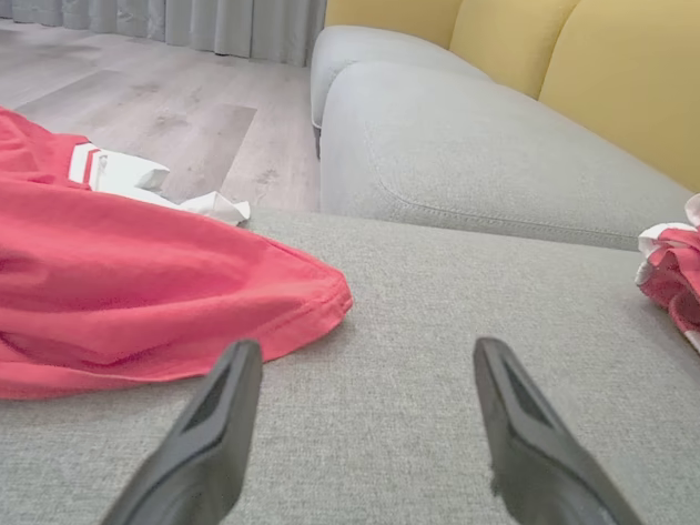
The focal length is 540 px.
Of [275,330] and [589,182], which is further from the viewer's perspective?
[589,182]

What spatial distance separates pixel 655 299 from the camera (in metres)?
0.34

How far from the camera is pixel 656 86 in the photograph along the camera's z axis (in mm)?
1089

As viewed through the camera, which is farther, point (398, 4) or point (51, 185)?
point (398, 4)

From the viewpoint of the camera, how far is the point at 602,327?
0.31 m

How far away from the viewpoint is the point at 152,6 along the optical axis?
3413mm

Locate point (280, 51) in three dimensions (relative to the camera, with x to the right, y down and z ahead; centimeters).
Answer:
(-43.7, -132.2, 356.1)

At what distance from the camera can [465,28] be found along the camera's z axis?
249.6 centimetres

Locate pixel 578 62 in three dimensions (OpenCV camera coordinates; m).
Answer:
(0.592, -0.516, 1.432)

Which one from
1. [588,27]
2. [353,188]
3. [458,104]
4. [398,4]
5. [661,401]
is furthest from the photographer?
[398,4]

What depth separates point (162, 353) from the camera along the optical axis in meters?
0.23

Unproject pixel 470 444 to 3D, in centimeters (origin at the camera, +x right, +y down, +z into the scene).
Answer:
(5.0, 7.5, 21.6)

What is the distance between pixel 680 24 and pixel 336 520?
1.21 meters

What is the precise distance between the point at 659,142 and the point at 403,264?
2.999 ft

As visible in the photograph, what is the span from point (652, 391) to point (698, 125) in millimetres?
871

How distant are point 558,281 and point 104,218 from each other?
0.28 m

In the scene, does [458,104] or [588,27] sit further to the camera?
[588,27]

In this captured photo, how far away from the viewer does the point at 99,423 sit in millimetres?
199

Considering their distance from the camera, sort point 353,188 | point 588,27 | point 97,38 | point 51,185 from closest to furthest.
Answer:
1. point 51,185
2. point 353,188
3. point 588,27
4. point 97,38

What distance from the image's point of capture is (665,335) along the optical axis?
0.32m

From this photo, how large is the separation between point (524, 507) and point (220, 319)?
0.17 metres

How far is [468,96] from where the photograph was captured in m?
1.16

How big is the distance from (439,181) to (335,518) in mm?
533
